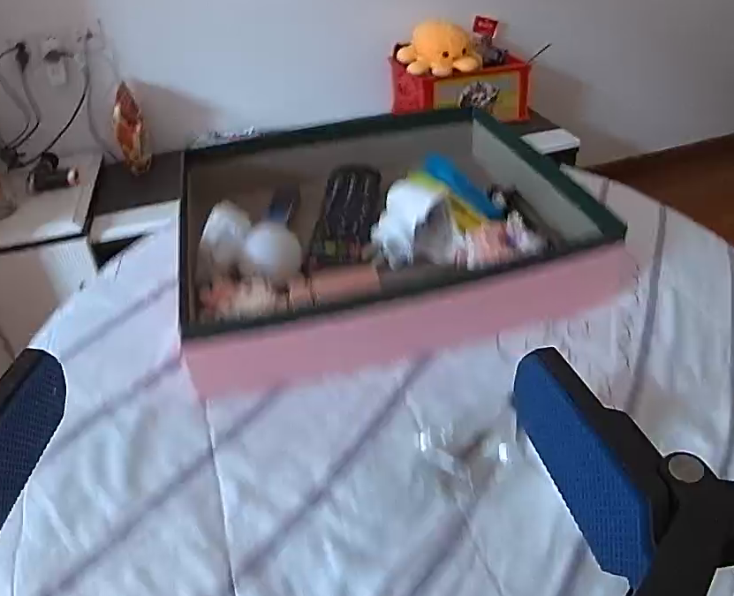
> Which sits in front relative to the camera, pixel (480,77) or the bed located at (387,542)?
The bed located at (387,542).
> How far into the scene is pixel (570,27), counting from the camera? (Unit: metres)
Approximately 1.487 metres.
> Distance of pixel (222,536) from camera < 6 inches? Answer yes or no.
No.
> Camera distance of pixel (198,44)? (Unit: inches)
Approximately 46.6 inches.
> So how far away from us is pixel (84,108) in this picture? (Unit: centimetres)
Approximately 116.9 centimetres.
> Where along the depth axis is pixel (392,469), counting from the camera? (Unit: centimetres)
Approximately 26.8 centimetres.
